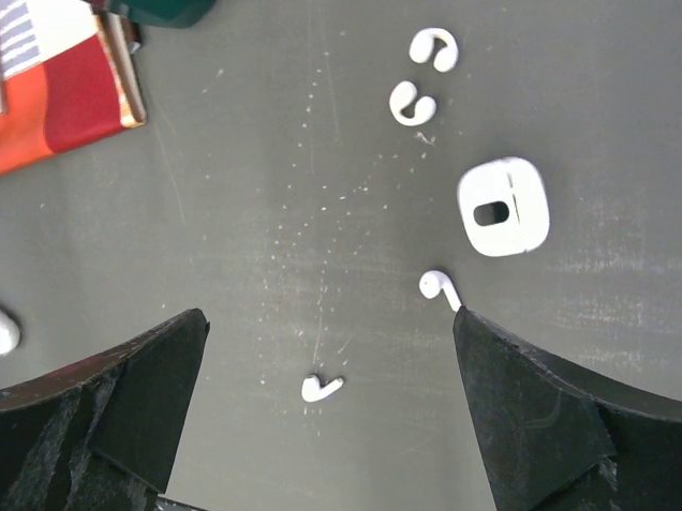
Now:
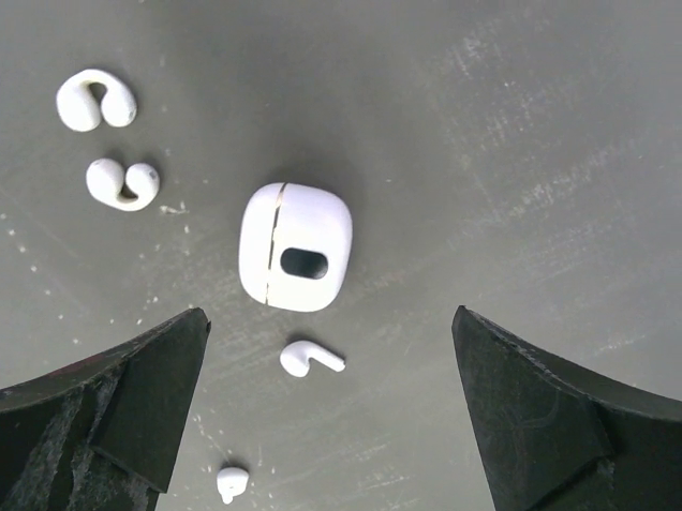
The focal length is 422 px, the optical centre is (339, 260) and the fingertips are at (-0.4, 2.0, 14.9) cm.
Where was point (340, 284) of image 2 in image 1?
[509, 252]
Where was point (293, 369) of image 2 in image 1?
[425, 289]
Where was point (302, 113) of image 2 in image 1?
[552, 125]
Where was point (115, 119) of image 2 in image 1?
[438, 65]
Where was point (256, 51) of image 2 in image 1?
[551, 74]
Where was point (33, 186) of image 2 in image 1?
[348, 77]
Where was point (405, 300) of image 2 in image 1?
[537, 288]
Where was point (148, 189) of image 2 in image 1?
[424, 116]
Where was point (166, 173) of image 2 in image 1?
[439, 113]
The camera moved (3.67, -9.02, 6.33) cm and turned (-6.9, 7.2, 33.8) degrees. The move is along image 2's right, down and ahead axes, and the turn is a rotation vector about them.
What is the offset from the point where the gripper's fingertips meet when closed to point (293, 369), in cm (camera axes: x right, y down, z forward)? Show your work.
In image 1: (425, 289)
Lens distortion: small
Without the rotation = (425, 289) rotated by (6.9, -7.2, -33.8) degrees = (361, 204)
Parallax in y = 204 − 369 = -165 px
Pixels from centre = 204 − 260 = -56 px
Depth = (focal length × move down − pixels from centre × move ahead) ÷ parallax = (422 × (-9.02) − (-56) × 6.33) ÷ (-165) = (-3806.44 − (-354.48)) ÷ (-165) = -3451.96 ÷ (-165) = 20.9 cm
Right of the camera = (x − centre x) × depth ÷ focal length = (293 − 339) × 20.9 ÷ 422 = -2.3 cm
Down from the camera = (y − centre y) × depth ÷ focal length = (369 − 260) × 20.9 ÷ 422 = 5.4 cm
From the fingertips = (right, down, depth) − fingertips = (-2.3, 5.4, 20.9) − (-0.4, 2.0, 14.9) = (-1.9, 3.4, 6.0) cm
If I closed now, would that point be between the fingertips? no
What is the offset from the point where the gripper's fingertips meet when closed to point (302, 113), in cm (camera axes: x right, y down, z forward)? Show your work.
In image 1: (552, 125)
Lens distortion: small
Without the rotation = (552, 125) rotated by (6.9, -7.2, -33.8) degrees = (377, -9)
Parallax in y = -9 − 113 = -122 px
Pixels from centre = -9 − 260 = -269 px
Depth = (focal length × move down − pixels from centre × move ahead) ÷ parallax = (422 × (-9.02) − (-269) × 6.33) ÷ (-122) = (-3806.44 − (-1702.77)) ÷ (-122) = -2103.67 ÷ (-122) = 17.2 cm
Right of the camera = (x − centre x) × depth ÷ focal length = (302 − 339) × 17.2 ÷ 422 = -1.5 cm
Down from the camera = (y − centre y) × depth ÷ focal length = (113 − 260) × 17.2 ÷ 422 = -6.0 cm
From the fingertips = (right, down, depth) − fingertips = (-1.5, -6.0, 17.2) − (-0.4, 2.0, 14.9) = (-1.1, -8.0, 2.3) cm
If I closed now, would that point be between the fingertips? no
